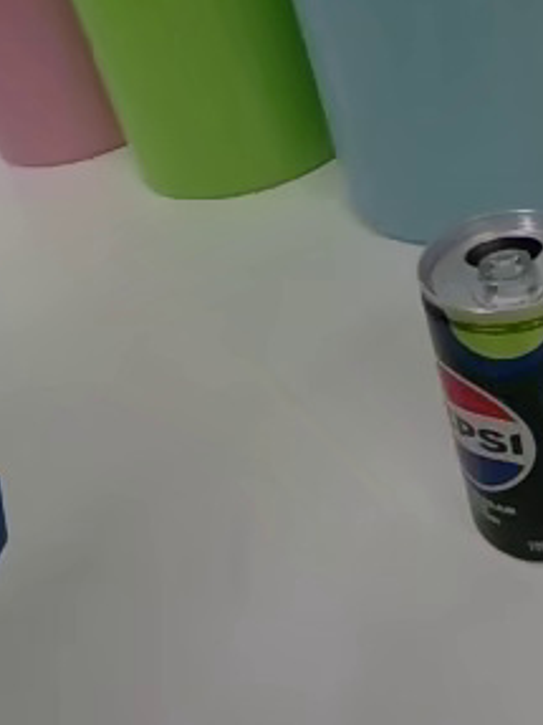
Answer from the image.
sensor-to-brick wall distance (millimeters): not in the image
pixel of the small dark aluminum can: (524, 382)
